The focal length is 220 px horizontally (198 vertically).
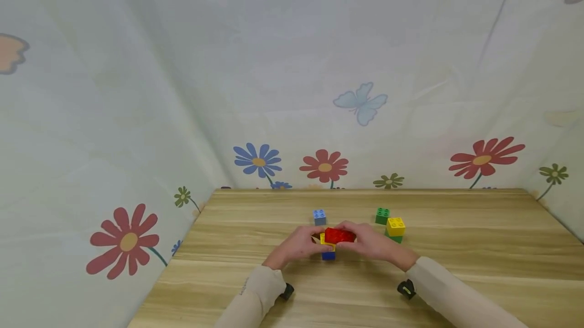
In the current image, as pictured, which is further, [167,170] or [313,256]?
[167,170]

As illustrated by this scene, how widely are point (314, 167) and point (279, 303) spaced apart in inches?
15.75

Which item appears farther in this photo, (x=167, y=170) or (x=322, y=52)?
(x=167, y=170)

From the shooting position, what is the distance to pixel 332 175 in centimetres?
72.4

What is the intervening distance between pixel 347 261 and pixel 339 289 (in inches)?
2.96

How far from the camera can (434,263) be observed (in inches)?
15.17

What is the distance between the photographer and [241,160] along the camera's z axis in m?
0.712

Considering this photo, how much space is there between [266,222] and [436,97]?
0.568m

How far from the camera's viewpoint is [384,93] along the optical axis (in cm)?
52.1

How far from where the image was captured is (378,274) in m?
0.511

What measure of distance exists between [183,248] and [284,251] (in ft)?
1.125

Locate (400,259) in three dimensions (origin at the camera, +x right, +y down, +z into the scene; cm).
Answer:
(19.2, 19.4, 41.6)

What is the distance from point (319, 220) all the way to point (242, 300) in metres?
0.297

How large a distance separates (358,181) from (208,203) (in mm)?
515

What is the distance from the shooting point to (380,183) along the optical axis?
28.62 inches

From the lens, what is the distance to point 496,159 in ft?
1.988

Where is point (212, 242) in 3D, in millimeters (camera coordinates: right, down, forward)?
(-239, 243, 633)

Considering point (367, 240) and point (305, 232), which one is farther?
point (305, 232)

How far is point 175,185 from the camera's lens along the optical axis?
0.647m

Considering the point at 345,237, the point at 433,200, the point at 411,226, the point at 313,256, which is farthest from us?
the point at 433,200

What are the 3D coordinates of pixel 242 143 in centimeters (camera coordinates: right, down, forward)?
(-16.1, -7.1, 66.0)

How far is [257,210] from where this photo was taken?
718mm

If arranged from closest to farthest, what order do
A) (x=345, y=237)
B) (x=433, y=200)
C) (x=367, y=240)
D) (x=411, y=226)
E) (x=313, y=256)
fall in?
(x=367, y=240) < (x=345, y=237) < (x=313, y=256) < (x=411, y=226) < (x=433, y=200)
